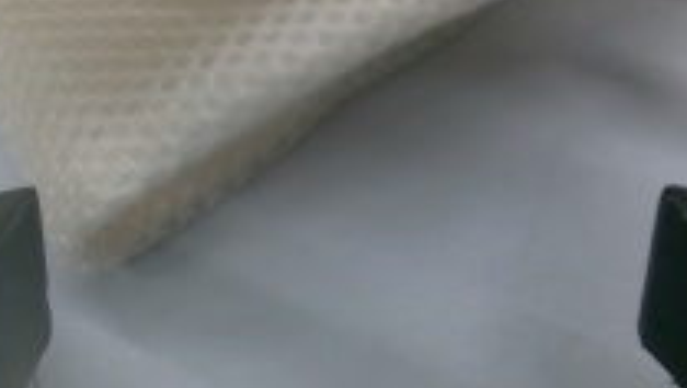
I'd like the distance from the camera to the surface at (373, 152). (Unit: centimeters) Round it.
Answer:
14 cm.
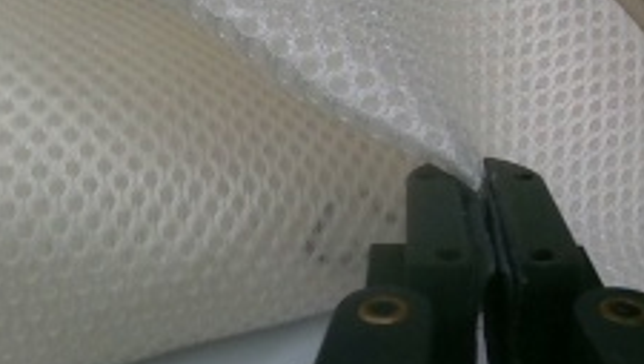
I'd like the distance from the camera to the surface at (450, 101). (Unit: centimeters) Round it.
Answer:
14 cm.
